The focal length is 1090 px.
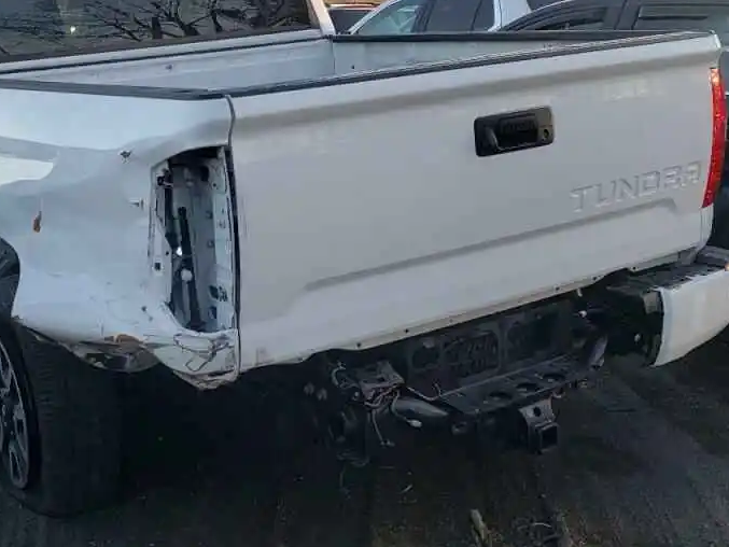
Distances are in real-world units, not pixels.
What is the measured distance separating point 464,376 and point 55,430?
1.40 meters

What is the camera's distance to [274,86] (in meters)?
2.91

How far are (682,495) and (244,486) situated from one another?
1.64m

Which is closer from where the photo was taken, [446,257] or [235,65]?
[446,257]

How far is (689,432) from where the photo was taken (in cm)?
480

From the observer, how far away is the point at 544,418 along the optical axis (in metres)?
3.58

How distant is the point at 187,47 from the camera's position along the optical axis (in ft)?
16.7

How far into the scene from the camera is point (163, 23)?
5.09m

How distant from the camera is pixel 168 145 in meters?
2.80

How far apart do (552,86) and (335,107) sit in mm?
849

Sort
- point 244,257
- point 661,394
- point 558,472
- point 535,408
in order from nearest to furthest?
point 244,257, point 535,408, point 558,472, point 661,394

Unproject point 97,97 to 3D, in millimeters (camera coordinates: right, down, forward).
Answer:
(-760, -501, 3046)

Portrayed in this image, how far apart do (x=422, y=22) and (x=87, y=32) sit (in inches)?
246

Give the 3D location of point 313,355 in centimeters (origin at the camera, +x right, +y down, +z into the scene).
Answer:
(-15, 24, 324)

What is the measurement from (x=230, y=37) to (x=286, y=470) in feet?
7.12

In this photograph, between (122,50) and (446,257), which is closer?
(446,257)

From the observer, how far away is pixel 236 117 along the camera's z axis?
2782mm

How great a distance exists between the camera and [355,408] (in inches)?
129

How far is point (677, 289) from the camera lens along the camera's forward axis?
389cm

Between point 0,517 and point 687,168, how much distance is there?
280 centimetres

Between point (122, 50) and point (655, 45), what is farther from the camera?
point (122, 50)

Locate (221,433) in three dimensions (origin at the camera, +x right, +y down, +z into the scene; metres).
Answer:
(-0.61, 0.68, 4.66)

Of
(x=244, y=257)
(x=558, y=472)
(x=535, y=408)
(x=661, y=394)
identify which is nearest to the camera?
(x=244, y=257)
